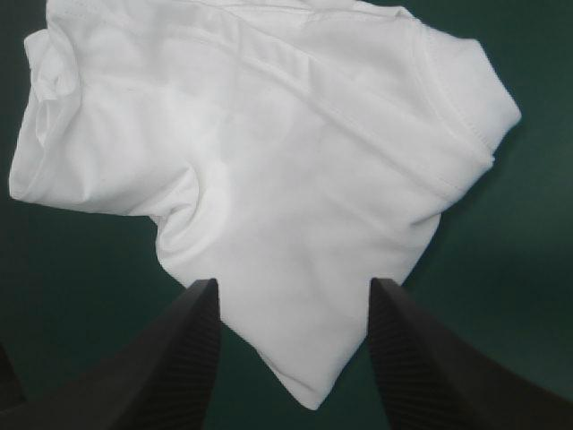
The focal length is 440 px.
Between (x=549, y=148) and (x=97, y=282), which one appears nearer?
(x=549, y=148)

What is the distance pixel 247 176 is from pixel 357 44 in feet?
0.320

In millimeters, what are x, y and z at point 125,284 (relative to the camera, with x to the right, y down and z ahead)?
(-120, 68, 335)

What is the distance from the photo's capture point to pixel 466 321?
0.652 ft

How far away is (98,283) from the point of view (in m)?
0.354

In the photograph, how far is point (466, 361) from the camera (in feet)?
0.258

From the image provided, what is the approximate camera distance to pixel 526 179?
18.9 centimetres

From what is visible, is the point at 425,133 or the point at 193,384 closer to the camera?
the point at 193,384

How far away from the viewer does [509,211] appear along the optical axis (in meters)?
0.192

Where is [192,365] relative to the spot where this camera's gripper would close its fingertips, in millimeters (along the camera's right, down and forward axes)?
(-21, 5, -27)

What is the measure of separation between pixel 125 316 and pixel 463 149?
0.867 feet

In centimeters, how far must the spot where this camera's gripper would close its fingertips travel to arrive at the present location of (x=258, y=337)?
14.0

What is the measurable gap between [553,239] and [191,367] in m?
0.158

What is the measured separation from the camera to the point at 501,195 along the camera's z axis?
19.4 centimetres

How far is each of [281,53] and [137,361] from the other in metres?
0.212

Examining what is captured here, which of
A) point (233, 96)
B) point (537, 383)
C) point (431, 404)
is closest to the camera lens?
point (431, 404)

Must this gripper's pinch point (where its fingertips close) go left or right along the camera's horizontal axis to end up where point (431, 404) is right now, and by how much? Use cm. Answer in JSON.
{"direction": "right", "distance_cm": 2.3}

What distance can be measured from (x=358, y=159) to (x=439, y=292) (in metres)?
0.075

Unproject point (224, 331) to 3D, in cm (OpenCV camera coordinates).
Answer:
(-3.8, 8.5, 27.7)

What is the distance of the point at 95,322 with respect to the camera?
35.3cm

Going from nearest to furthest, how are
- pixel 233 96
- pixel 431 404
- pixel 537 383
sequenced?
pixel 431 404 < pixel 537 383 < pixel 233 96

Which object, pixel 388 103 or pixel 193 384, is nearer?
pixel 193 384

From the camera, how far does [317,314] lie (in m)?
0.237

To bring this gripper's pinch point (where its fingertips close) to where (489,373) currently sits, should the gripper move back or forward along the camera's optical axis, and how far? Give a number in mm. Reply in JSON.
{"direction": "back", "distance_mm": 47}

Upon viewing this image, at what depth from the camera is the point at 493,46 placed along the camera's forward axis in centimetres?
20.0

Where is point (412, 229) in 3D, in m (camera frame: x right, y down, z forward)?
(0.061, 0.017, 0.211)

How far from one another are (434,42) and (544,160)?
74 mm
